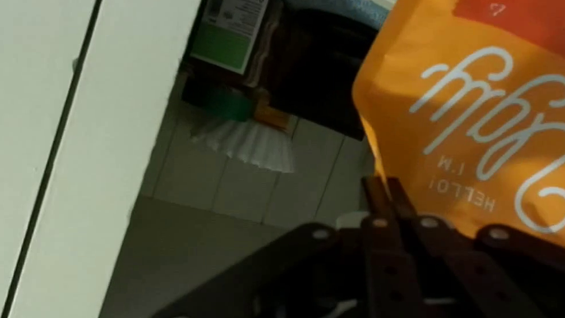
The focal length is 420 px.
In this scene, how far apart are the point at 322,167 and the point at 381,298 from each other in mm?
552

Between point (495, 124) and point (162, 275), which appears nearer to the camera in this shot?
point (495, 124)

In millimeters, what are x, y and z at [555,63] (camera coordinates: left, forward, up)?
(-108, 163, 38)

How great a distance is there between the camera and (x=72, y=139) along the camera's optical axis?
227mm

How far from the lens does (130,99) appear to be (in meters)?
0.231

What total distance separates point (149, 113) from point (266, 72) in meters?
0.173

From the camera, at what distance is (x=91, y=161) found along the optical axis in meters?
0.233

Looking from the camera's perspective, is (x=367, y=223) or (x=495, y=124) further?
(x=495, y=124)

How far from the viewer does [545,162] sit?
162 millimetres

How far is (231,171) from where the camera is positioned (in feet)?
1.957

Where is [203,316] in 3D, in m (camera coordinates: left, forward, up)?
(0.016, 0.088, -0.033)

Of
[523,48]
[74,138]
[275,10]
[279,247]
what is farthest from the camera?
[275,10]

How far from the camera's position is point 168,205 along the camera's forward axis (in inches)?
22.61

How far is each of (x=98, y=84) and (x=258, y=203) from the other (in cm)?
41.2

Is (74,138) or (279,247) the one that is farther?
(74,138)

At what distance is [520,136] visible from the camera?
0.540ft

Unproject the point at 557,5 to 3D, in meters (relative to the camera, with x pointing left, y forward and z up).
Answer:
(-0.110, 0.164, 0.061)

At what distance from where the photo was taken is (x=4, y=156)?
0.219 meters

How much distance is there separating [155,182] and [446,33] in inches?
18.49

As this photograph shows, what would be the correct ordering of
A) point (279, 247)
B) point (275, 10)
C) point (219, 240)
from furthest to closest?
point (219, 240) → point (275, 10) → point (279, 247)

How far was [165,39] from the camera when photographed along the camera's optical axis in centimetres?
23.0

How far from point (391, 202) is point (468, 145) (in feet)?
0.165

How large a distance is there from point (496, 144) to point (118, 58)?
0.188m
